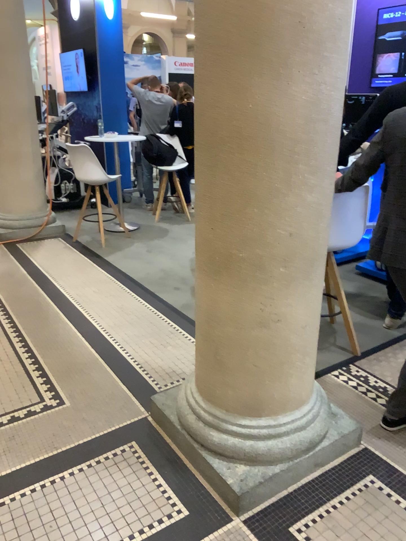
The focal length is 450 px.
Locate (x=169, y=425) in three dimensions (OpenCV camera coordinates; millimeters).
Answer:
(-164, 738, 2141)

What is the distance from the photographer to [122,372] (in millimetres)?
2656

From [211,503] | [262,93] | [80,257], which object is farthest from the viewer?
[80,257]

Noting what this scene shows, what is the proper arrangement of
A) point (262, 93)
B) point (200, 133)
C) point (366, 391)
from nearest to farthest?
1. point (262, 93)
2. point (200, 133)
3. point (366, 391)

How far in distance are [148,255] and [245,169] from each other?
320 centimetres

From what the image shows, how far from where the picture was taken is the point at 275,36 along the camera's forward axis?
137 cm

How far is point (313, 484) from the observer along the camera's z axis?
1874 mm

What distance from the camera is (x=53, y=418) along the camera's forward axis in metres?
2.27

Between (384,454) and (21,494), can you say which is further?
(384,454)

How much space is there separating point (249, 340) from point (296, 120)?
812 mm

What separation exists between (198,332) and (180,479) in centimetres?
63

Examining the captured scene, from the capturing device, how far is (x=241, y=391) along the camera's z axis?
1824 mm

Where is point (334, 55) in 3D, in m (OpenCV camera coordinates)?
(0.43, -0.70, 1.48)

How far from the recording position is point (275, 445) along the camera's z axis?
1833 millimetres

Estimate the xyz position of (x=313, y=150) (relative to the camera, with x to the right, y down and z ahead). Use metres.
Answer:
(0.36, -0.40, 1.51)

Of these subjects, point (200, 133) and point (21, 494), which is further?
point (21, 494)

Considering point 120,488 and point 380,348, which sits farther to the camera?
point 380,348

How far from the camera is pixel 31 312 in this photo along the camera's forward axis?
3.43 metres

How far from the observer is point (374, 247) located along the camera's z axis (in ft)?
6.53

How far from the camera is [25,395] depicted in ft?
8.08

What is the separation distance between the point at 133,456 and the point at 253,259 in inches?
42.4

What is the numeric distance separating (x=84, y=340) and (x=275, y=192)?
6.43ft

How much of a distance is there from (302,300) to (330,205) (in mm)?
372
